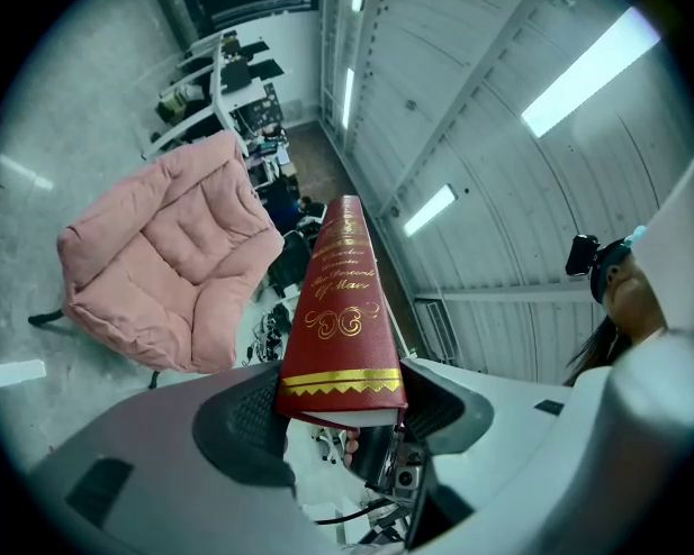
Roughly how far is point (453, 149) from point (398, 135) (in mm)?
1091

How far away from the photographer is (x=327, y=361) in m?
0.07

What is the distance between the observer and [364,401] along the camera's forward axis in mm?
57

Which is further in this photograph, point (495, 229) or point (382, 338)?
point (495, 229)

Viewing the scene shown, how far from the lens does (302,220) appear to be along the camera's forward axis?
2.27m

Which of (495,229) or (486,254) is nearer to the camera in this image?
(495,229)

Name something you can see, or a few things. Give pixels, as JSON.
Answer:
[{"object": "seat", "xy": [167, 262]}]

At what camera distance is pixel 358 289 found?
95 mm

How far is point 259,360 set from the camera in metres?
1.53

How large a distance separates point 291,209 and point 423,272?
107.64 inches

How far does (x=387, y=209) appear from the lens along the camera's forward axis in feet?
11.14

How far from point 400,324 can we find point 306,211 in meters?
2.97

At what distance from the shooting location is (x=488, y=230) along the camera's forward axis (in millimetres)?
1587

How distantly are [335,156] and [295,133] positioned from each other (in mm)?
1352

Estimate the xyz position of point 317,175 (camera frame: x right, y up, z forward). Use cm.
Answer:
(-70.0, 243.6, 367.4)

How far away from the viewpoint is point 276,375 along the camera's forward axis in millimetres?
72

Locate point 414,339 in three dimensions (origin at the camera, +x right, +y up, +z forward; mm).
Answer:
(1556, -1447, 3651)

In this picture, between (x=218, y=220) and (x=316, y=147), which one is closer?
(x=218, y=220)
